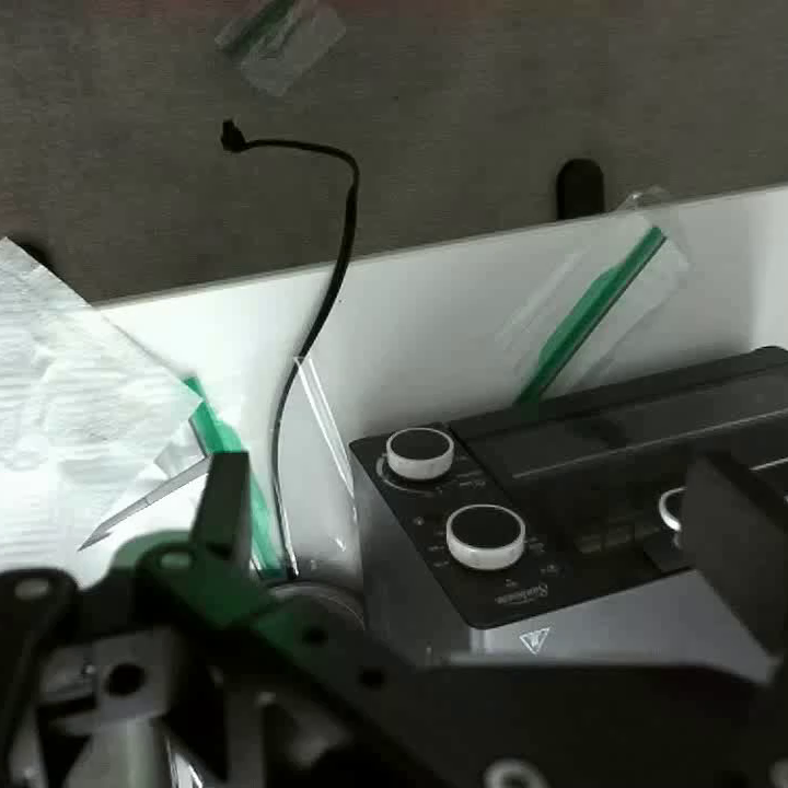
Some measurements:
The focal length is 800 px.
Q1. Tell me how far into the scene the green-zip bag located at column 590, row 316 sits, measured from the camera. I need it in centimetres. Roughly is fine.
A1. 60

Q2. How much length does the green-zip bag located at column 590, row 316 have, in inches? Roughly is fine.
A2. 6

